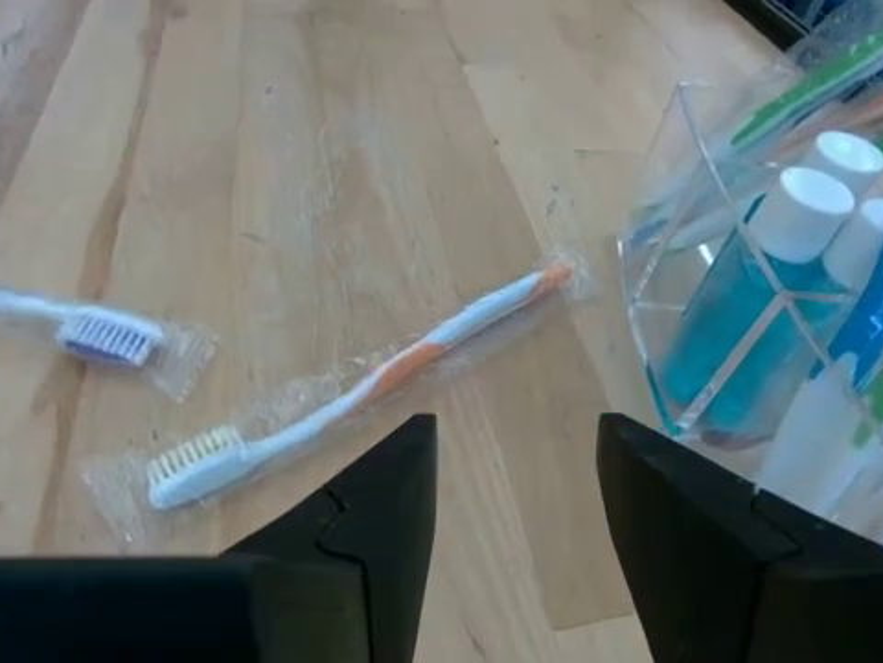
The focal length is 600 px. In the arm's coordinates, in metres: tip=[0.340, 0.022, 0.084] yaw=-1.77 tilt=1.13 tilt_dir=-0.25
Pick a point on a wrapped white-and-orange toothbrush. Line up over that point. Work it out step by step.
Wrapped white-and-orange toothbrush: pixel (357, 398)
Going straight down, the gripper lands at: (461, 609)
Offset right in the picture ≈ -0.037 m
Offset up in the picture ≈ 0.063 m
Picture right, in the arm's axes = (cos(yaw), sin(yaw)) = (cos(-1.77), sin(-1.77)) = (-0.198, -0.980)
Picture up, in the arm's axes = (-sin(yaw), cos(yaw)) = (0.980, -0.198)
Move = offset right * picture right + offset up * picture up = -0.037 * (-0.198, -0.980) + 0.063 * (0.980, -0.198) = (0.069, 0.024) m
Goal = tip + move = (0.340, 0.022) + (0.069, 0.024) = (0.409, 0.046) m
Distance to move = sqrt(0.069^2 + 0.024^2) = 0.073 m
Lined up to begin with (within 0.02 m)? 0.073 >= 0.02, so no
